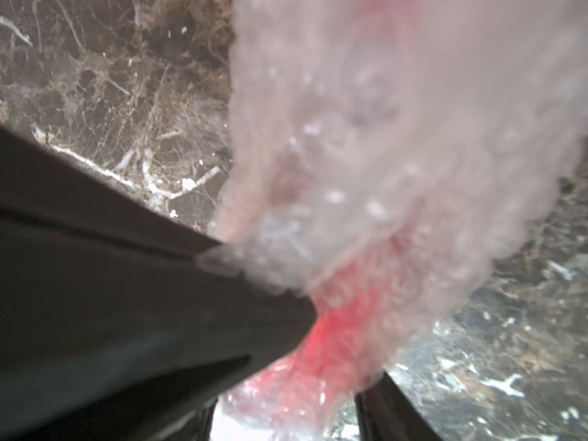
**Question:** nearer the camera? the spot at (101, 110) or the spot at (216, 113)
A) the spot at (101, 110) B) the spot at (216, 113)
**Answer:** B

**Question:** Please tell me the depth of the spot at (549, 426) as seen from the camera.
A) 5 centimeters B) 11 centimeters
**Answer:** B

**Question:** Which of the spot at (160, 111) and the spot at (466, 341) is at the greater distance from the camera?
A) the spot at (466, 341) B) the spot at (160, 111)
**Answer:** B

